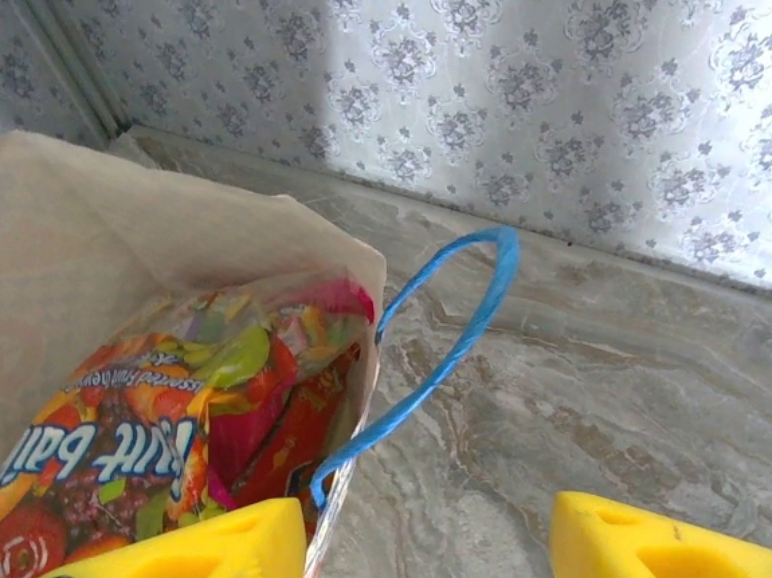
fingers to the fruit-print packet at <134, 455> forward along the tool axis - 12.7 centimeters
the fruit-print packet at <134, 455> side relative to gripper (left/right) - left
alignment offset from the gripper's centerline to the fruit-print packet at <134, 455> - 13.6 centimeters left, 9.0 centimeters down
